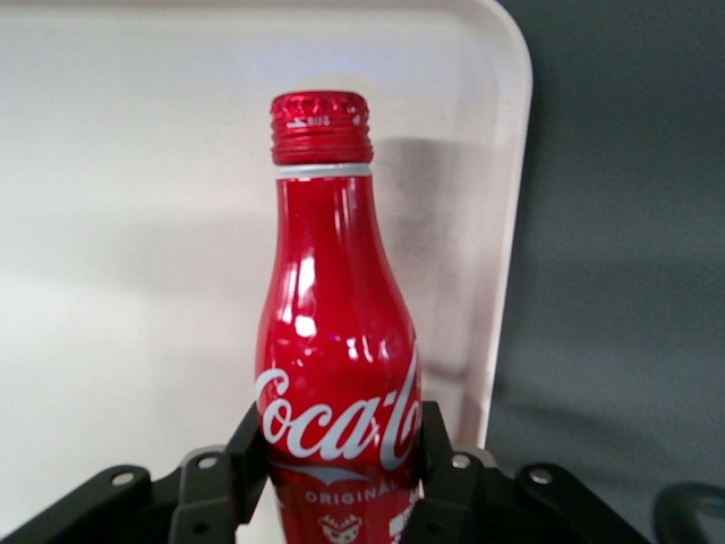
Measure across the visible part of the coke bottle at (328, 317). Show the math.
Actual size ≈ 4.0 cm
Endpoints: (261, 320), (409, 315)
Size in pixels = √((409 - 261)² + (320 - 315)²) = 148 px
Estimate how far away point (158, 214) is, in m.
0.19
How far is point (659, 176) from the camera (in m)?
0.16
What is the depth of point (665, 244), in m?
0.16
